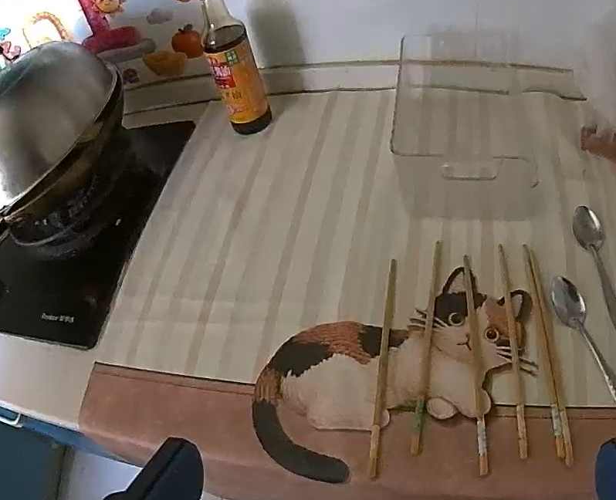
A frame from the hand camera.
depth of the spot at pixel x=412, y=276 489 mm
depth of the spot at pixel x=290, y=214 579 mm
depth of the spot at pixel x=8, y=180 511 mm
